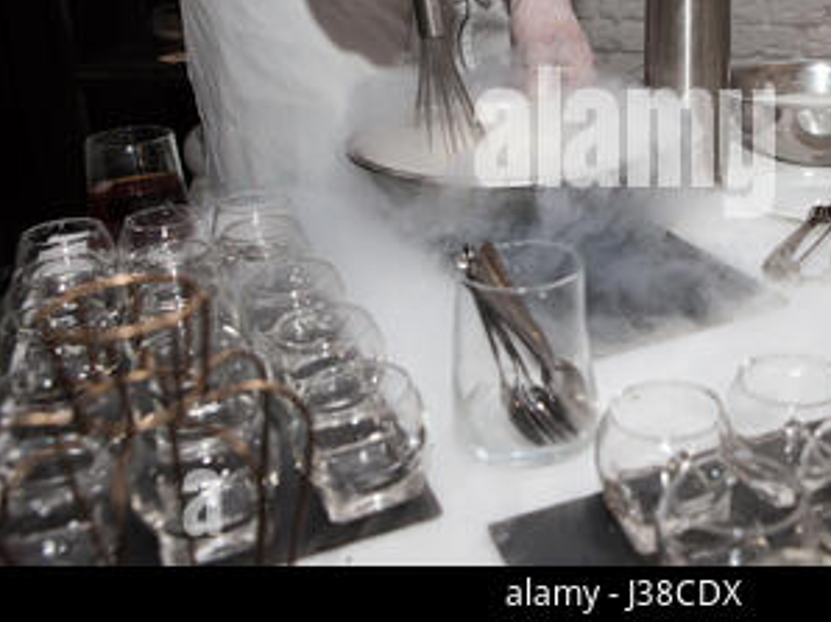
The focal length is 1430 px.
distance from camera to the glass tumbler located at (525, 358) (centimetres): 109.0
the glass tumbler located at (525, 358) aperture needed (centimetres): 10.0
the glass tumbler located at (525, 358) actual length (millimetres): 164
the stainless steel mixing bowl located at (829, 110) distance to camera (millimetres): 1542
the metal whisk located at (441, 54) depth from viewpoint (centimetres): 143.2
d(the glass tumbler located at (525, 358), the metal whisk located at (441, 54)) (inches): 17.5
